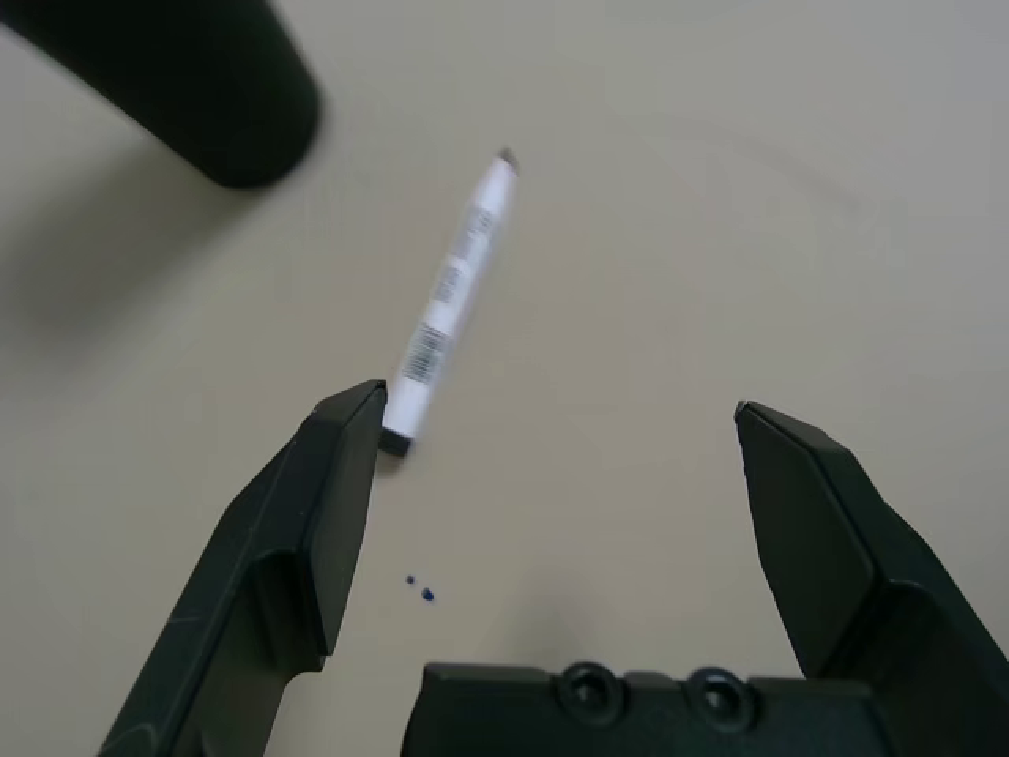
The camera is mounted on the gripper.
Sanity check: how long is the white marker at column 453, row 295 really? A rough figure will do. 12 centimetres
What distance separates the white marker at column 453, row 295 from the camera? A rough figure will do. 23 centimetres
